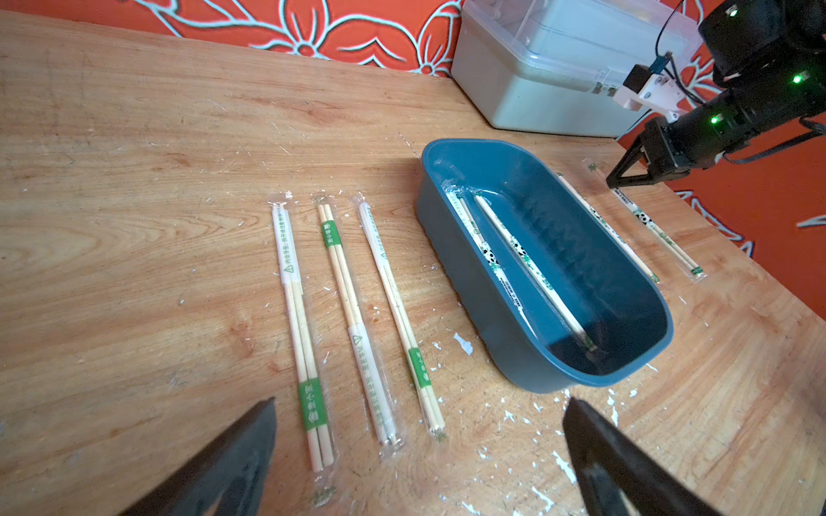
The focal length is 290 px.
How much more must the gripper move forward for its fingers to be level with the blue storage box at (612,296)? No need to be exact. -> 170 millimetres
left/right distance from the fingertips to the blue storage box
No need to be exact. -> right: 191 millimetres
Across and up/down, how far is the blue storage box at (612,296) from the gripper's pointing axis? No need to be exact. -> right: 191 millimetres / down: 76 millimetres
